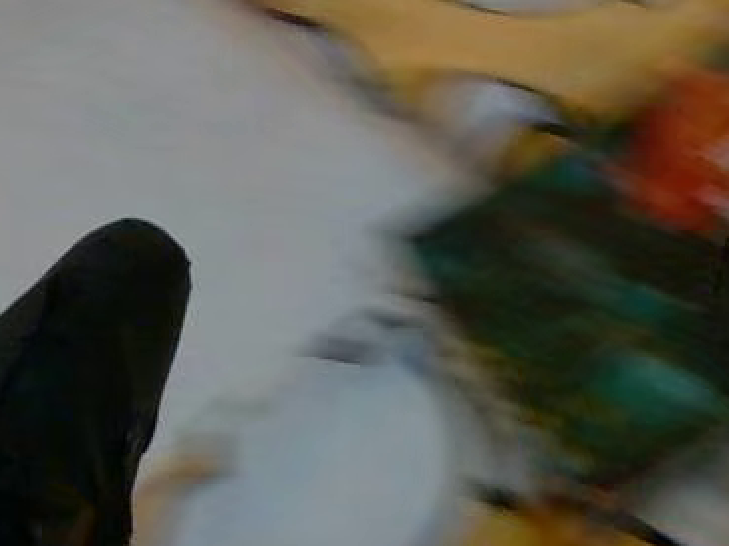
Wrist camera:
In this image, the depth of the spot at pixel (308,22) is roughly 16.7 inches.
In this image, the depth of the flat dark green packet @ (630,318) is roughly 10.2 inches.
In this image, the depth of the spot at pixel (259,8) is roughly 17.9 inches.
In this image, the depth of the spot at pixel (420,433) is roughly 10.1 inches.
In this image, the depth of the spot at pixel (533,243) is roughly 11.3 inches.
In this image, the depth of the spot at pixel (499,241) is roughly 11.5 inches.
